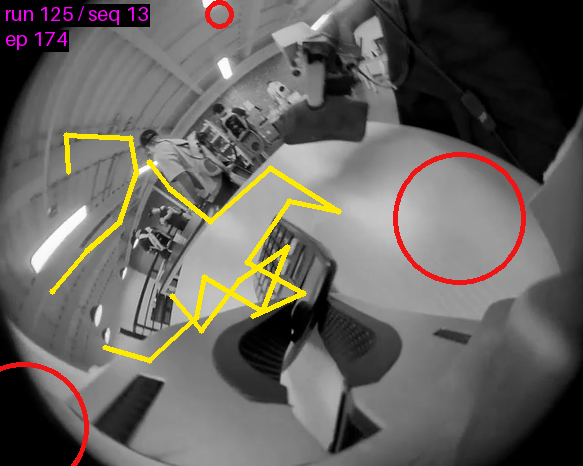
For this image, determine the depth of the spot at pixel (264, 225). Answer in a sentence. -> I'd estimate 0.30 m.
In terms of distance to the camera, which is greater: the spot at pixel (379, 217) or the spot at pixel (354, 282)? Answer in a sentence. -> The spot at pixel (379, 217) is more distant.
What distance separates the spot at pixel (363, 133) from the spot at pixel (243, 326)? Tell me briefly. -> 0.29 m
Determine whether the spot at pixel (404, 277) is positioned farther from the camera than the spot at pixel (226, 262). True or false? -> false
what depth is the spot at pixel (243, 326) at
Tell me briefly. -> About 0.06 m.
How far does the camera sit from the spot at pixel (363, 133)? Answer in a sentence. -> I'd estimate 0.20 m.
